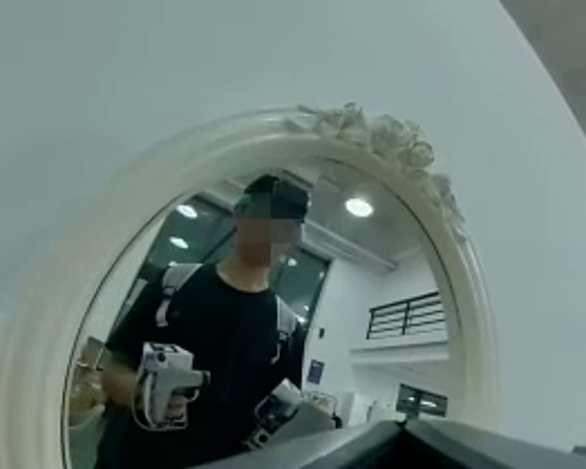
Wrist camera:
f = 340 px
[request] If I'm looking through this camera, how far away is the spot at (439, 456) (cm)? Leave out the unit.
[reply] 7.6
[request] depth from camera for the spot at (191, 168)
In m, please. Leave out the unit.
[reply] 0.337
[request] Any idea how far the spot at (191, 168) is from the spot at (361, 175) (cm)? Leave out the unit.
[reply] 21.6
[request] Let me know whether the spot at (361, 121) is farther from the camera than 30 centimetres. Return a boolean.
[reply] true
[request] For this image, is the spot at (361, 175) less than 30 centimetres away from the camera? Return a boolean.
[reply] false
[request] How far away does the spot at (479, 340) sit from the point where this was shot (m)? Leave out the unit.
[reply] 0.404
